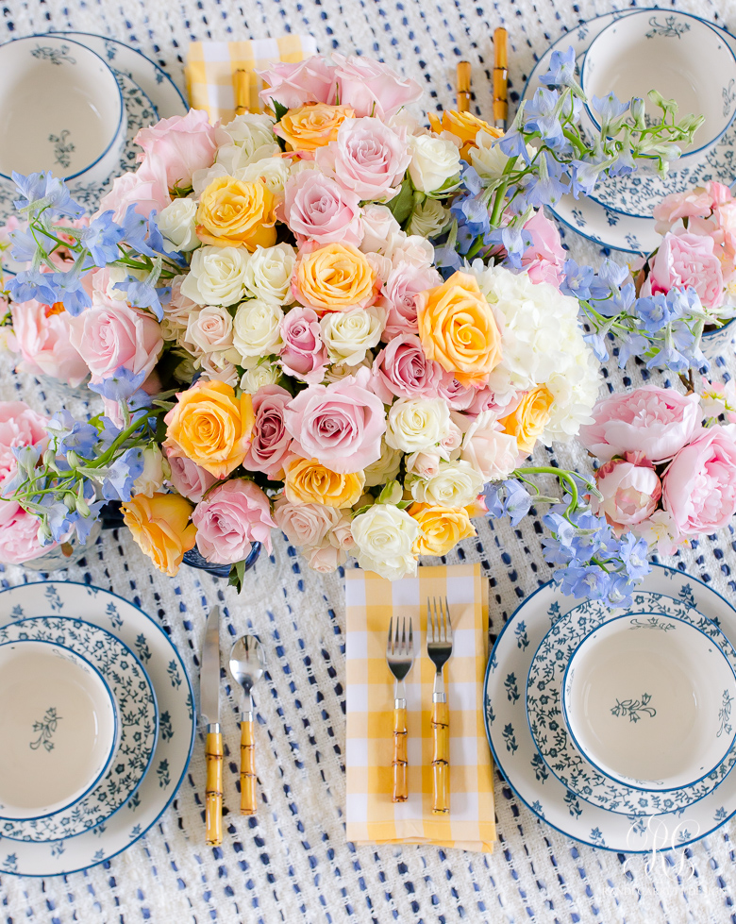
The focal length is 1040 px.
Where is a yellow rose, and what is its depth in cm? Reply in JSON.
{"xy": [460, 328], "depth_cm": 68.8}
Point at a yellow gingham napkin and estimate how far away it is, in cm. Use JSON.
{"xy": [419, 706], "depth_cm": 103.9}
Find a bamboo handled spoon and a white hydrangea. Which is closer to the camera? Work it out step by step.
Bamboo handled spoon: pixel (247, 679), depth ≈ 103.4 cm
White hydrangea: pixel (542, 346), depth ≈ 71.6 cm
Comparison: 71.6 < 103.4
Closer: white hydrangea
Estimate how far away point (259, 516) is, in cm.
74.5
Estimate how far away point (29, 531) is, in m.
0.914
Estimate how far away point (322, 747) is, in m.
1.047
